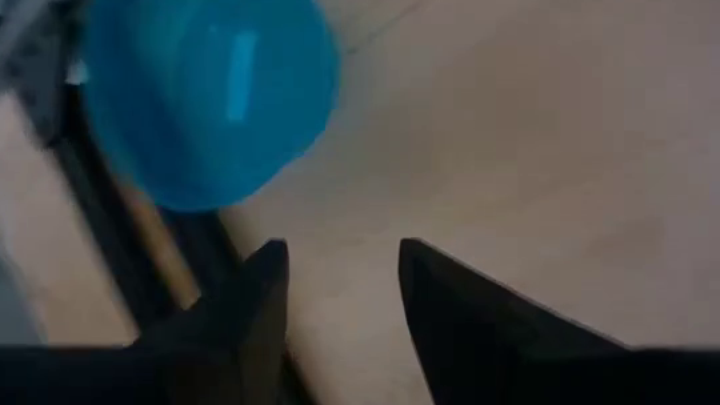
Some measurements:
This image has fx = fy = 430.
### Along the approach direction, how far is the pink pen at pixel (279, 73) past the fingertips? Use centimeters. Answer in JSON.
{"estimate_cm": null}

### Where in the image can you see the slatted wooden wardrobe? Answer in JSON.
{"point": null}

### From the gripper's perspective, how far above or below its aim is the small light blue bowl at pixel (208, 69)? Use centimeters. Answer in JSON. Use signs: + is down.
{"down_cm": -3.5}

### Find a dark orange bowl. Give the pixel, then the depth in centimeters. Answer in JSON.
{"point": null, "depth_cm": null}

